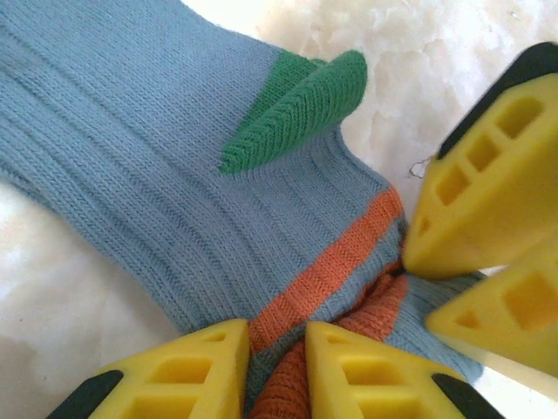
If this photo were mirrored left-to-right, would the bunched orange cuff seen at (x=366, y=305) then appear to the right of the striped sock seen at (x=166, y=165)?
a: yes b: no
b
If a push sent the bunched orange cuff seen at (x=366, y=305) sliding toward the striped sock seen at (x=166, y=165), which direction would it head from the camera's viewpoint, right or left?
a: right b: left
b
